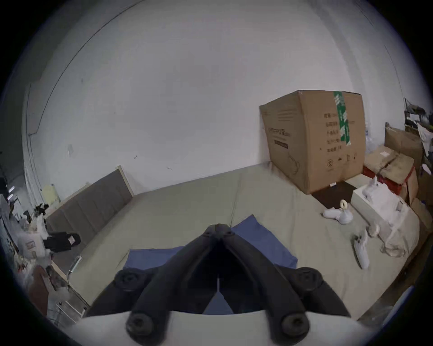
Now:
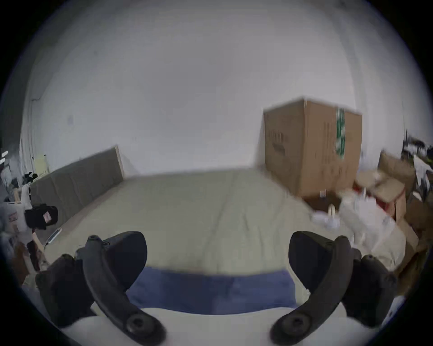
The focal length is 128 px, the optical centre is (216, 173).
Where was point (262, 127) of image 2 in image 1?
[261, 123]
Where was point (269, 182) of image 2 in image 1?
[276, 181]
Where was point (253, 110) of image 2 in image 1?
[249, 108]
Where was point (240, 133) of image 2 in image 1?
[240, 134]
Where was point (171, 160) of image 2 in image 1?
[176, 171]
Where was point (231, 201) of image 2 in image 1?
[240, 208]
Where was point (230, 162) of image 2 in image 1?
[234, 164]
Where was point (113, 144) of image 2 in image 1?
[117, 165]
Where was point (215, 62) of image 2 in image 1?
[200, 65]
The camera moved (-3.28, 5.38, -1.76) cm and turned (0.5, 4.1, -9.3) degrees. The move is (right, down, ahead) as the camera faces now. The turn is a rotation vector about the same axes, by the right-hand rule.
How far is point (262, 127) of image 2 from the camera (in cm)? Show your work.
Same point in image 1: (261, 123)
Lens distortion: too large to triangulate
Depth ≈ 104.6 cm
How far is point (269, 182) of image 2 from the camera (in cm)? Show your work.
Same point in image 1: (276, 181)
Lens distortion: too large to triangulate
Depth ≈ 80.9 cm
